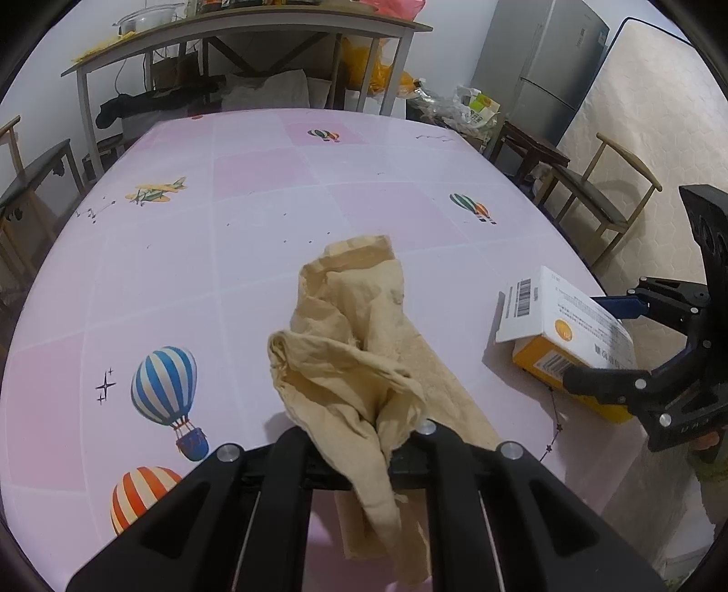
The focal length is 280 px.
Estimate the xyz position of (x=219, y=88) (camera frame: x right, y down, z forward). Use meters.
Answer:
(-0.619, -0.937, 0.815)

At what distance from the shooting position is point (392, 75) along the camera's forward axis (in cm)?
61.4

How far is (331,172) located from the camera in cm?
25.5

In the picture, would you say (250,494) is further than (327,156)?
No

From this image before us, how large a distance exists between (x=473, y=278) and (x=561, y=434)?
12.7 centimetres

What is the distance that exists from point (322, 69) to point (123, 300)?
5.276ft

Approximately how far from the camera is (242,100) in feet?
2.786

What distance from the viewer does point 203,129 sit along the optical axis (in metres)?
0.309

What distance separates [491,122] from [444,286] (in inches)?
68.55

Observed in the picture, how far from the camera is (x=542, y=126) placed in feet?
4.190

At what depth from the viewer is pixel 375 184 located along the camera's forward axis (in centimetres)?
25.3

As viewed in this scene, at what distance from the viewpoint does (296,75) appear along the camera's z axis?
94.6 cm

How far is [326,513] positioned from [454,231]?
0.224 m

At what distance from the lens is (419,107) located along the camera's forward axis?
1353 millimetres

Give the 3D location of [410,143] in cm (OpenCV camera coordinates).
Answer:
(7.0, -23.7, 35.6)

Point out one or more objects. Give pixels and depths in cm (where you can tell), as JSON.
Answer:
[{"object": "leaning mattress", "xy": [650, 114]}, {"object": "pink balloon-print table", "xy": [272, 181], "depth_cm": 22.9}, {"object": "cluttered side table", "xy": [245, 22]}, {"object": "grey fridge", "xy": [550, 64]}, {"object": "box", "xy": [559, 315], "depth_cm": 12.9}, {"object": "crumpled tan paper napkin", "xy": [354, 337], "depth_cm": 9.9}]

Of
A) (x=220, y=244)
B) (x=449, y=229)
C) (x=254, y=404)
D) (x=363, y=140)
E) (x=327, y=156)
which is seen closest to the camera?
(x=254, y=404)

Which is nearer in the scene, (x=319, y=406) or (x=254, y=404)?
(x=319, y=406)
